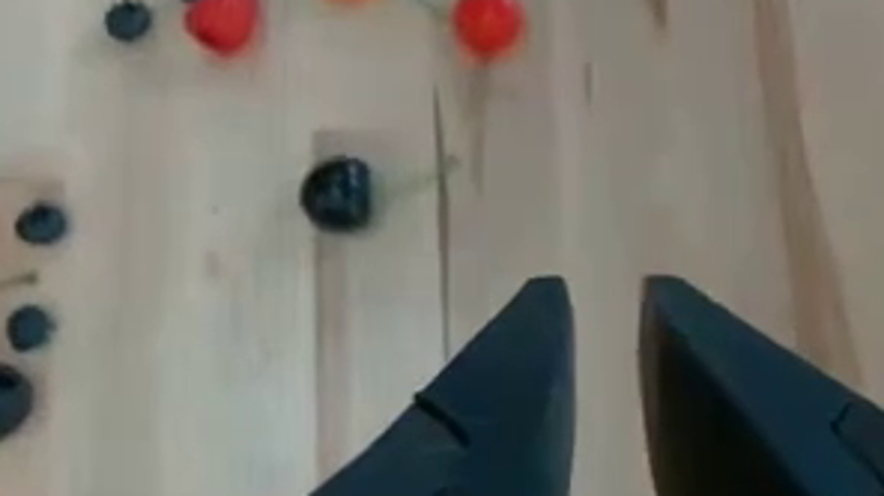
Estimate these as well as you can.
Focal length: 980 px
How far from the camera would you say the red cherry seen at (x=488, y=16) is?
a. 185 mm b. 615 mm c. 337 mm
c. 337 mm

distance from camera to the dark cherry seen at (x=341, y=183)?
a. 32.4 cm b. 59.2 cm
a. 32.4 cm

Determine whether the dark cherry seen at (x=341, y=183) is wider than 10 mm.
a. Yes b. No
a. Yes

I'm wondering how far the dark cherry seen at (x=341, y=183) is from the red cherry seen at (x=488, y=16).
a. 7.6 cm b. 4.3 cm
a. 7.6 cm

